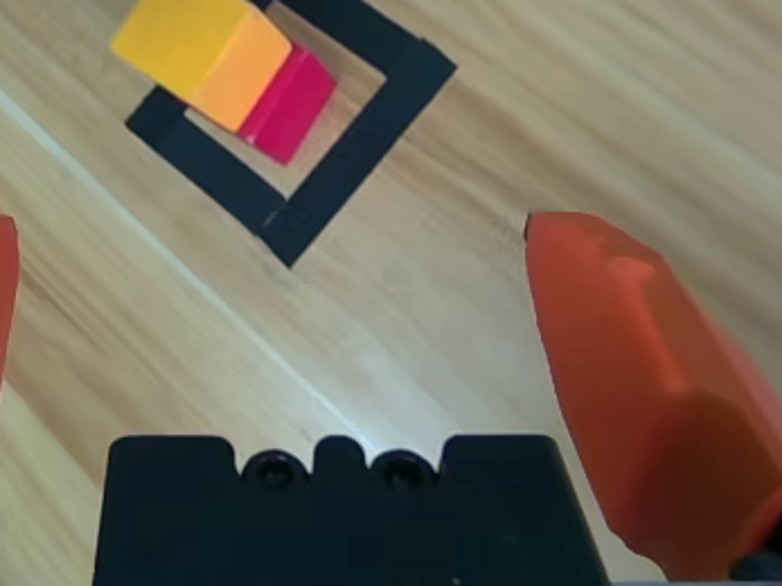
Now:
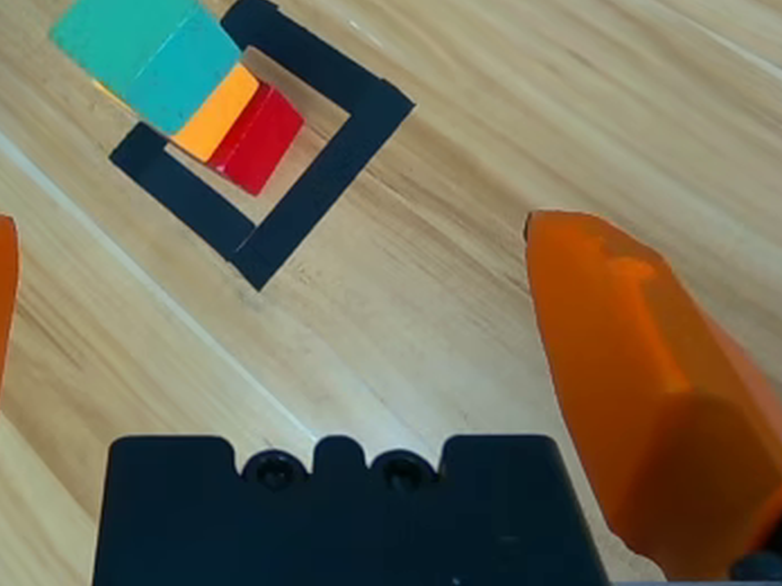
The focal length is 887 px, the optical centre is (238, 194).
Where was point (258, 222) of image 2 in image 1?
[287, 194]
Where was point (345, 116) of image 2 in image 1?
[382, 78]
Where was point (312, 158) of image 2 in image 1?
[345, 125]
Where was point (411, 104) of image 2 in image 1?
[453, 66]
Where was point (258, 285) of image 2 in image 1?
[288, 261]
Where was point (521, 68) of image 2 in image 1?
[575, 27]
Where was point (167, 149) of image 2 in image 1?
[188, 115]
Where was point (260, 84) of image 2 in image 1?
[291, 46]
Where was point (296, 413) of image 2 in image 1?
[330, 398]
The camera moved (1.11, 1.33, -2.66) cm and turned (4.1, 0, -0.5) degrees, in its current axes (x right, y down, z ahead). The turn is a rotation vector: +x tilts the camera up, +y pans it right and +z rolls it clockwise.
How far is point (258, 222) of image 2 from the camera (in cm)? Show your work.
Match in image 1: (287, 194)
Lens distortion: small
Corrected for the turn = (287, 194) rotated by (-4.1, 0, 0.5) degrees = (287, 258)
Parallax in y = 258 − 222 = 36 px
Pixels from centre = 258 − 194 = 64 px
Depth = (focal length × move down − pixels from centre × move ahead) / parallax = (887 × 1.33 − 64 × (-2.66)) / 36 = (1179.71 − (-170.24)) / 36 = 1349.95 / 36 = 37.5 cm
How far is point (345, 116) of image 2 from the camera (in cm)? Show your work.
Match in image 1: (382, 78)
Lens distortion: small
Corrected for the turn = (382, 78) rotated by (-4.1, 0, 0.5) degrees = (382, 143)
Parallax in x = 382 − 345 = 37 px
Pixels from centre = 382 − 238 = 144 px
Depth = (focal length × move right − pixels from centre × move ahead) / parallax = (887 × 1.11 − 144 × (-2.66)) / 37 = (984.57 − (-383.04)) / 37 = 1367.61 / 37 = 37.0 cm
